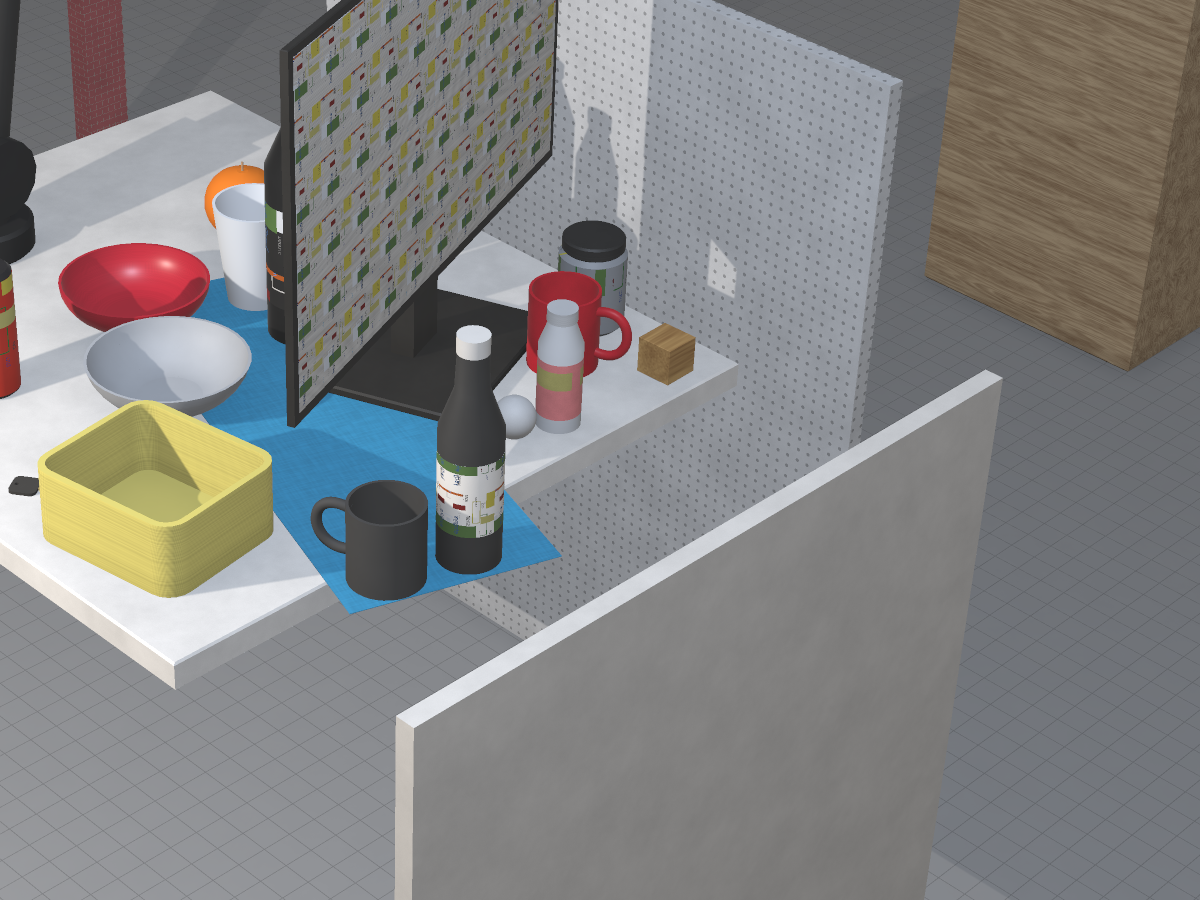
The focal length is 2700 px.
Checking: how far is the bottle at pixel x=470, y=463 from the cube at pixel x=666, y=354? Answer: 0.39 m
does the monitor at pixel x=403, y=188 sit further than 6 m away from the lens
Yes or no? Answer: no
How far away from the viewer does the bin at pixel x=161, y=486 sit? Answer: 2.48 m
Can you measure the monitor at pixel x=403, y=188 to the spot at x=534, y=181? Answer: 0.63 m
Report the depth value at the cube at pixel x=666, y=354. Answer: 2.66 m
